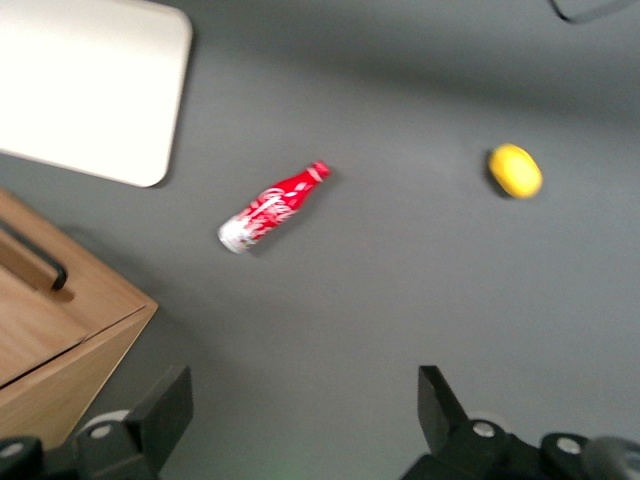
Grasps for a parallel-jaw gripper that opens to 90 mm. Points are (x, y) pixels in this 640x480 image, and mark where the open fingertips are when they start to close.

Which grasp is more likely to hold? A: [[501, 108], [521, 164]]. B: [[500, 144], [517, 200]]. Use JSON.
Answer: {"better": "B", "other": "finger_hits_object"}

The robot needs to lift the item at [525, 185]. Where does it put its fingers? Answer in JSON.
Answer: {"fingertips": [[489, 188], [533, 153]]}

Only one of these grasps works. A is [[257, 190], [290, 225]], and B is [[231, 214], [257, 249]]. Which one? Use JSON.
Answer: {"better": "A", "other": "off_balance"}

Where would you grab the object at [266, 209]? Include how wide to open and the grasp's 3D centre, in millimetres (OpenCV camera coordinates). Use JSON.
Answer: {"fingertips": [[263, 186], [292, 223]], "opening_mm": 73, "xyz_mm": [-72, -55, 599]}

